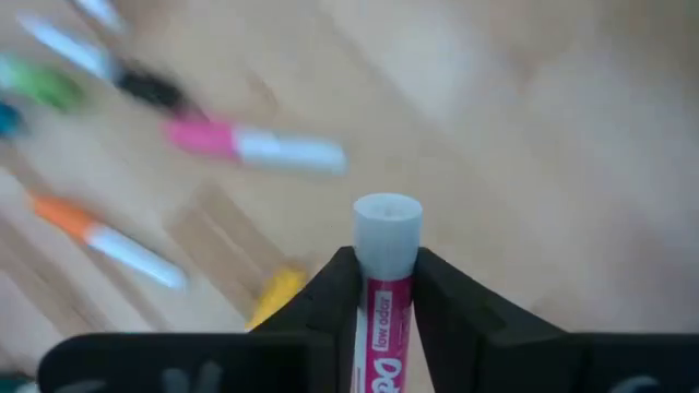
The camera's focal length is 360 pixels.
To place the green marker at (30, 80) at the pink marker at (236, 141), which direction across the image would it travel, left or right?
right
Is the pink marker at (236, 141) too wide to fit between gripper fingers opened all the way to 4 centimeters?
no
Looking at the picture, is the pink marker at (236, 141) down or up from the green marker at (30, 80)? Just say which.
down
